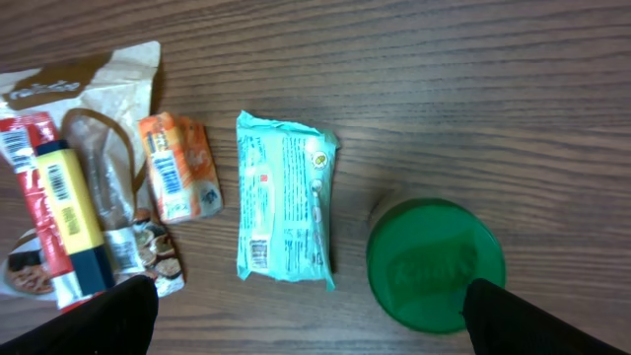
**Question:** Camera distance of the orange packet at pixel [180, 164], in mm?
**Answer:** 218 millimetres

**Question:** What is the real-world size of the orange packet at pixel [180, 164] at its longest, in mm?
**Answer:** 74 millimetres

